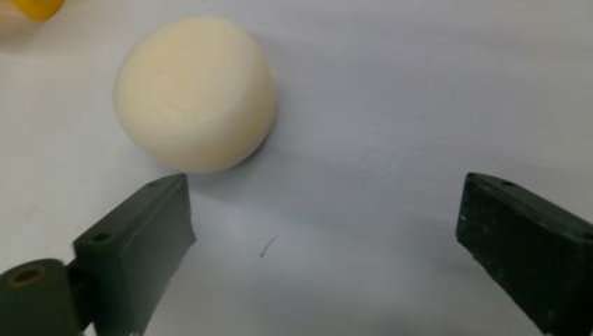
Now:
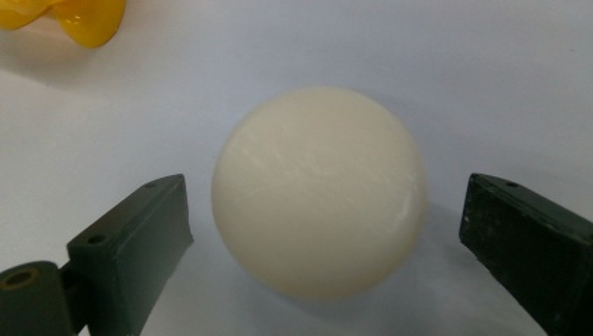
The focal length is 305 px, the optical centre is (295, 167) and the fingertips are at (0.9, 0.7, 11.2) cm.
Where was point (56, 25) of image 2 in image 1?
[10, 4]
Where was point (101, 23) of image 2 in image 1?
out of view
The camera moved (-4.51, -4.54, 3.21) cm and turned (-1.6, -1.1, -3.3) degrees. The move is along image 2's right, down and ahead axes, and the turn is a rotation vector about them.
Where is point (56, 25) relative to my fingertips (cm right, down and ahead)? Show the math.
Match in image 1: (10, 4)
Lens distortion: small
With the camera's turn undone = (10, 4) rotated by (1.6, 1.1, 3.3) degrees = (26, -20)
Shift in y = -20 - 25 = -45 px
Pixels from centre = -20 - 167 = -187 px
Depth = (focal length * move down - pixels from centre * move ahead) / shift = (305 * (-4.54) - (-187) * 3.21) / (-45) = (-1384.7 - (-600.27)) / (-45) = -784.43 / (-45) = 17.4 cm
Right of the camera ~ -13.8 cm
Down from the camera ~ -8.1 cm
Offset = (right, down, depth) - fingertips = (-13.8, -8.1, 17.4) - (0.9, 0.7, 11.2) = (-14.7, -8.8, 6.2) cm
Would the fingertips close on that exact spot? no
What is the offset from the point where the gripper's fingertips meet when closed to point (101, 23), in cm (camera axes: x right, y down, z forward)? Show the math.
Match in image 1: out of view, so can't triangulate
Depth ~ 16.0 cm
Right of the camera ~ -10.3 cm
Down from the camera ~ -7.7 cm
Offset = (right, down, depth) - fingertips = (-10.3, -7.7, 16.0) - (0.9, 0.7, 11.2) = (-11.2, -8.4, 4.8) cm
Would the fingertips close on that exact spot? no
